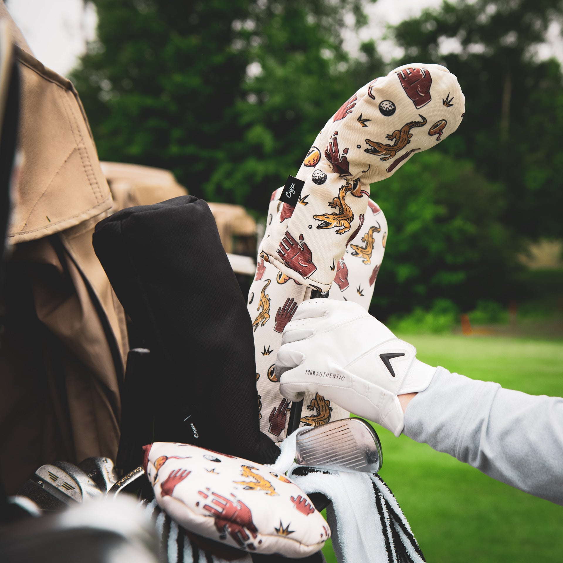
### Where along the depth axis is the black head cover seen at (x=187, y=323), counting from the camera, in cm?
Depth: 55.9 cm.

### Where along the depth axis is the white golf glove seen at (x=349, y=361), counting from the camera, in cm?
Depth: 57.2 cm.

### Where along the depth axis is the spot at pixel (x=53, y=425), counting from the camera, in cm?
Depth: 74.8 cm.

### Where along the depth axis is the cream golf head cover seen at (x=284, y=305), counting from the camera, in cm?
Depth: 67.5 cm.

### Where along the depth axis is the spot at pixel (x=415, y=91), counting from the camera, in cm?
Depth: 58.2 cm.

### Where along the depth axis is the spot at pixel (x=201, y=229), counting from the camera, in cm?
Depth: 57.5 cm.

